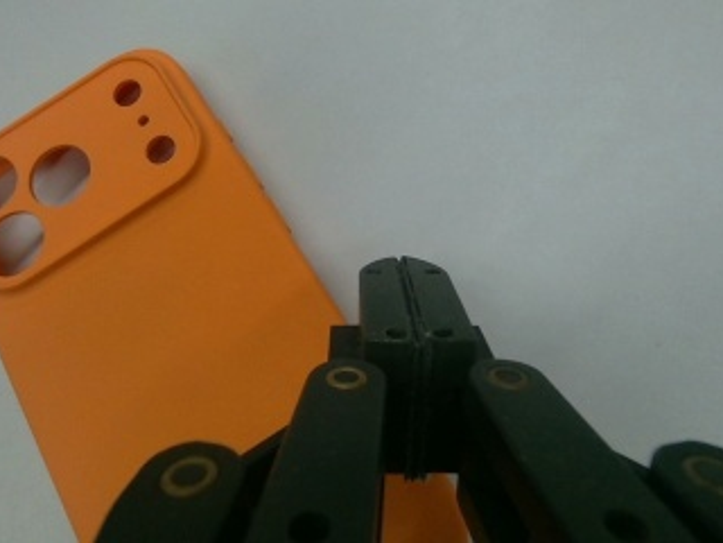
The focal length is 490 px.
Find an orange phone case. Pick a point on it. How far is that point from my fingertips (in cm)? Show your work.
Where the fingertips would meet: at (390, 304), depth ≈ 11.4 cm
Orange phone case: at (159, 311), depth ≈ 11.8 cm
Ahead = object depth - fingertip depth = 11.8 - 11.4 = 0.4 cm
Right of the fingertips ≈ -5.5 cm
Down from the fingertips ≈ 0.2 cm
Total distance = √(ahead² + right² + down²) = √(0.4² + (-5.5)² + 0.2²) = 5.5 cm
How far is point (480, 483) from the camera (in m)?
0.068
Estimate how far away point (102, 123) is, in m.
0.129
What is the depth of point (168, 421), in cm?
11.3
